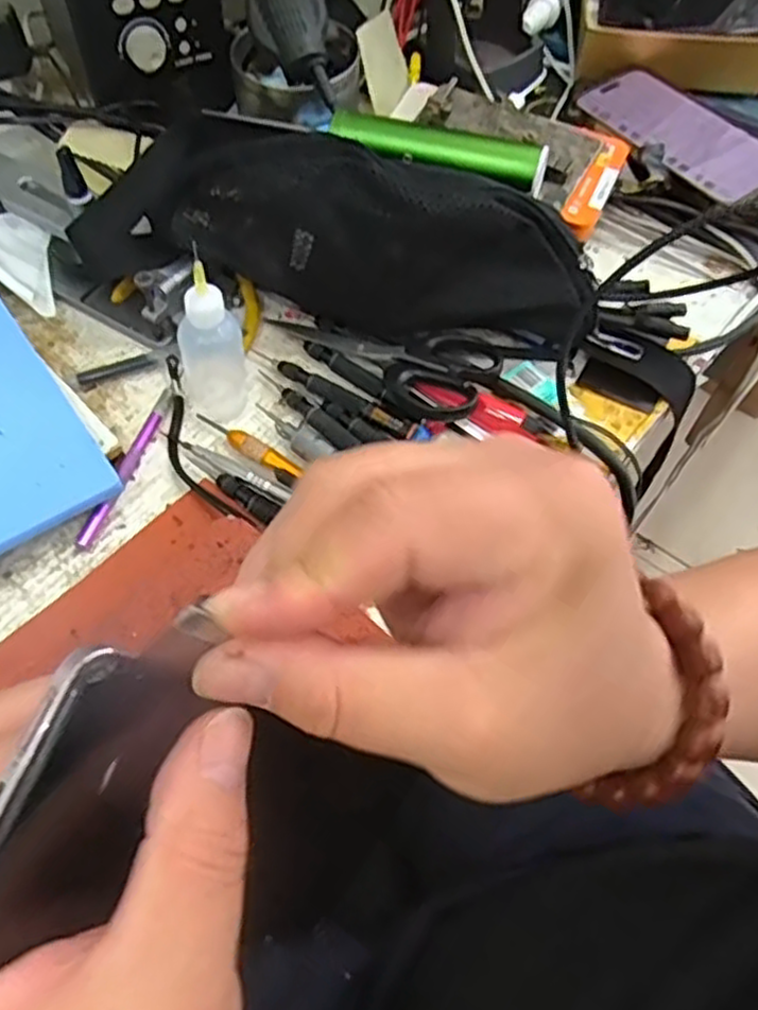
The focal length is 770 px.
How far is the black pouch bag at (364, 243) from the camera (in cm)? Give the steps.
Opposite edges: (96, 199), (592, 303)
Actual size ≈ 29.8 cm
Size in the image = √((592 − 96)² + (303 − 199)²) = 507 px
Depth = focal length × actual size / size in the image = 770 × 29.8 / 507 = 45.3 cm
